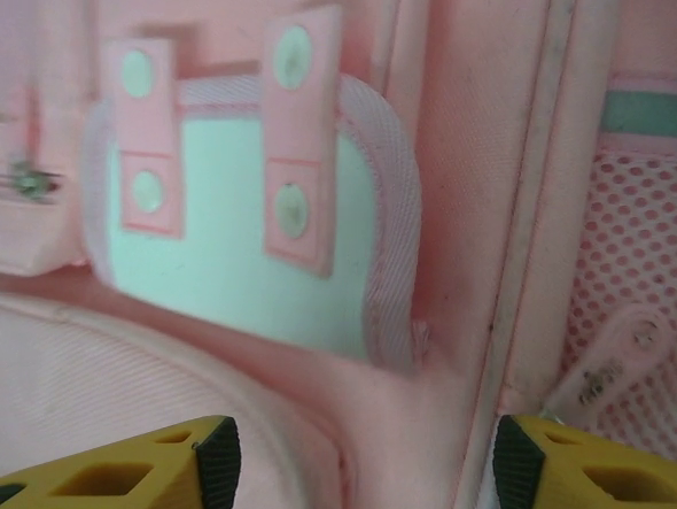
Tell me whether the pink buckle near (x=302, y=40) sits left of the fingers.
Yep
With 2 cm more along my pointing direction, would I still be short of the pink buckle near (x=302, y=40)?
Yep
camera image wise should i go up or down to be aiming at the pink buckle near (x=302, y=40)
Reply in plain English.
To aim directly at the pink buckle near (x=302, y=40), the end effector must shift, in its own camera frame, up.
